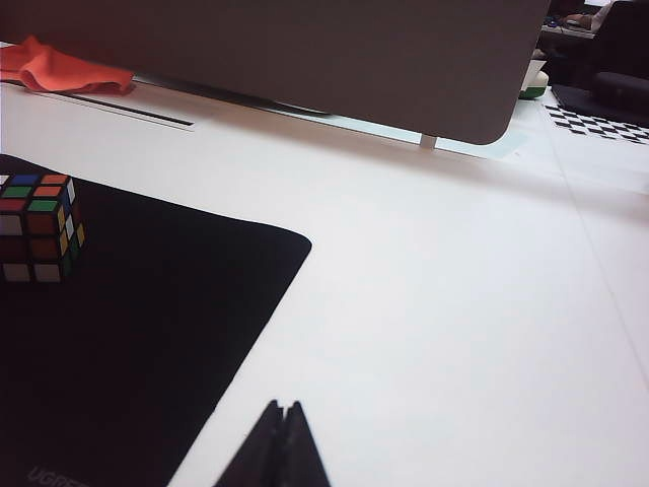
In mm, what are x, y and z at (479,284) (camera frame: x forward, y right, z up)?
(404, 130, -37)

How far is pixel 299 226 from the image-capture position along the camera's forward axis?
0.448m

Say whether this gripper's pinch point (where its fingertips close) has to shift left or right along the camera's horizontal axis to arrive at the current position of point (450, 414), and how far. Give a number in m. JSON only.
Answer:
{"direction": "right", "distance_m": 0.082}

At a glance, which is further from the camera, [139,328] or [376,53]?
[376,53]

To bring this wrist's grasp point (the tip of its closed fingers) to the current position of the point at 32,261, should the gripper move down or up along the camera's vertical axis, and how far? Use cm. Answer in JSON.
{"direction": "up", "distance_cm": 2.4}

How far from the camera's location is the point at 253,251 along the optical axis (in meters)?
0.396

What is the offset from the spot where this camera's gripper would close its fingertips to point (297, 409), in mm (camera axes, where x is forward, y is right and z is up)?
(165, -10, -57)

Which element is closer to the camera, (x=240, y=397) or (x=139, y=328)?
(x=240, y=397)

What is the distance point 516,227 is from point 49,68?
0.702 metres

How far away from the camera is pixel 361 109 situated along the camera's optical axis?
0.689 metres

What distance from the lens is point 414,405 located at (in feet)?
0.926

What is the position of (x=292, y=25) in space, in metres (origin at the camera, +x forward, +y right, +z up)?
(0.653, -0.053, 0.305)

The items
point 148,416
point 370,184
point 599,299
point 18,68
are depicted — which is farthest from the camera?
point 18,68

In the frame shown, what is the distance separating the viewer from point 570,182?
25.87 inches

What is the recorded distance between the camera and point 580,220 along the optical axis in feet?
1.807

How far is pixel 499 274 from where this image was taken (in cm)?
42.3

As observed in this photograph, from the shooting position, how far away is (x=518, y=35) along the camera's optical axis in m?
0.584

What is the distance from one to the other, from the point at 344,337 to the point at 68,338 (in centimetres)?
17.6

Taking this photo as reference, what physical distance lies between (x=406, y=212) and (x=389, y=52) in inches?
10.35

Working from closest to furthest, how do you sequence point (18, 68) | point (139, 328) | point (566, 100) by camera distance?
point (139, 328), point (18, 68), point (566, 100)

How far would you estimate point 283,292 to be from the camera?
1.162 ft

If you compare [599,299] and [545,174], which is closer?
[599,299]

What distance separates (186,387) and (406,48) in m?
0.533

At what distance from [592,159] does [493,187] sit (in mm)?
279

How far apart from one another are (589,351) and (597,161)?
51.9 centimetres

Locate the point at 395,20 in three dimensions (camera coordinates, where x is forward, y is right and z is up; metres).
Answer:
(0.613, 0.087, 0.293)

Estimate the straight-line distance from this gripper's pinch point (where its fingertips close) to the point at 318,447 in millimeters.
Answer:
171
